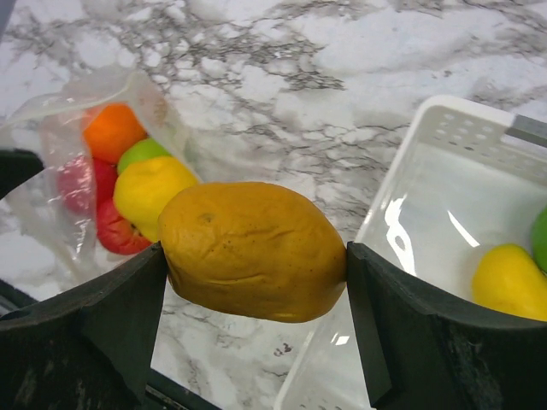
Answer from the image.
1. camera distance: the orange-brown fruit seen at [252, 243] less than the surface at [117, 123]? (yes/no)
yes
2. Depth of the surface at [220, 395] from the viewer (mm)? Reply in plain English.
Seen from the camera, the surface at [220, 395] lies at a depth of 367 millimetres.
3. Say the depth of the surface at [283, 79]. (Unit: mm) Reply in plain English.
Seen from the camera, the surface at [283, 79] lies at a depth of 386 millimetres.
4. Any idea how far the orange-brown fruit seen at [252, 243] is from the surface at [501, 120] (mm)? Reply in plain English.
A string stretched from the orange-brown fruit seen at [252, 243] to the surface at [501, 120] would measure 224 millimetres.
5. camera to the surface at [501, 120] distance pls
(Unit: mm) Reply in plain English.
The estimated depth of the surface at [501, 120] from the camera is 244 millimetres.
6. In terms of distance from the camera, does the surface at [67, 284] exceed the surface at [352, 325]? (yes/no)
yes
